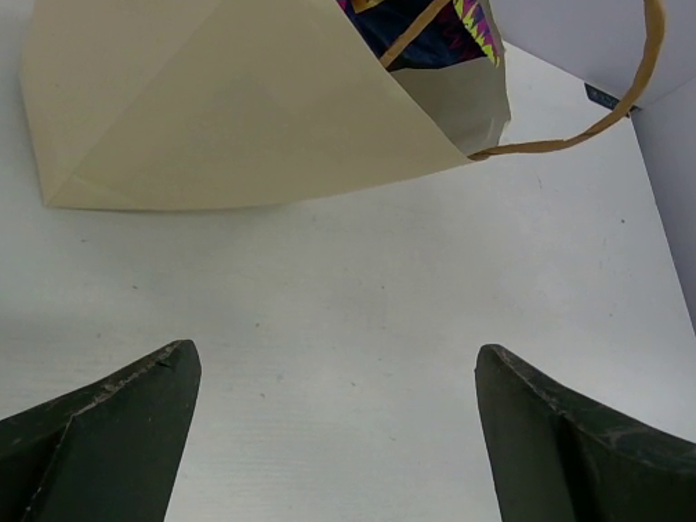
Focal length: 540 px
<question>Could you estimate how far the spot at (482, 269) is from the camera (centimetres)?</question>
<answer>58.3 cm</answer>
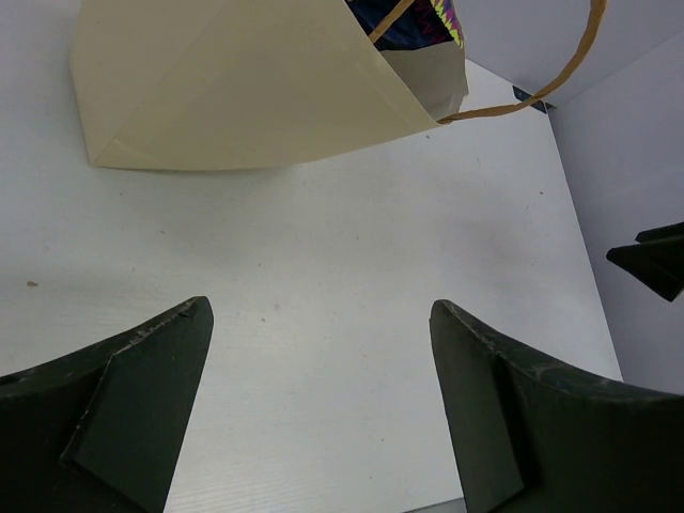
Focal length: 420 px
<question>Could you estimate how far the spot at (253, 465) is from the camera (centimetres)?</question>
<answer>35.7 cm</answer>
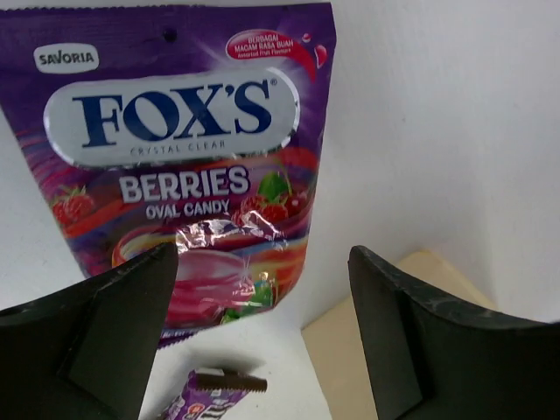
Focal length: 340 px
<question>Could you estimate how far the spot at (325, 349) is from the camera (centimetres)?</question>
<answer>23.3 cm</answer>
